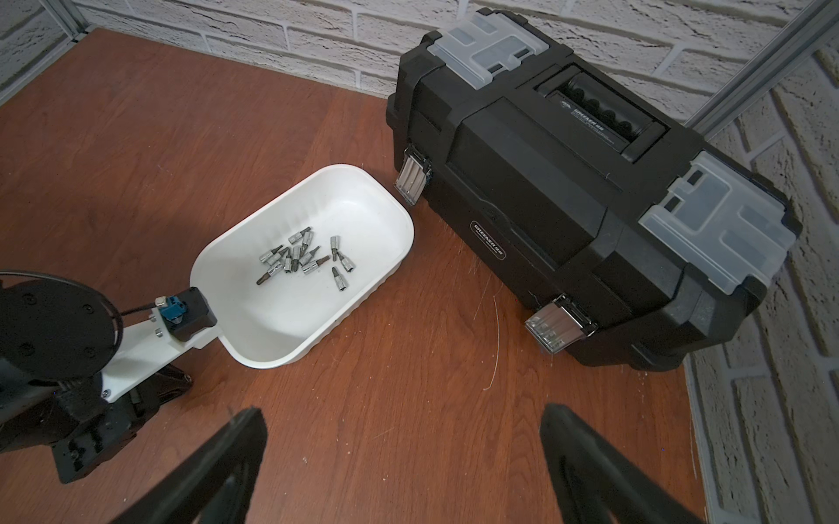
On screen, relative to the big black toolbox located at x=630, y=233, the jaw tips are lower.
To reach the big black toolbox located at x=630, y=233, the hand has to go right.
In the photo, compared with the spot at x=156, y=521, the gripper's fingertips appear higher.
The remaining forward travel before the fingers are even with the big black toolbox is 6.5 inches.
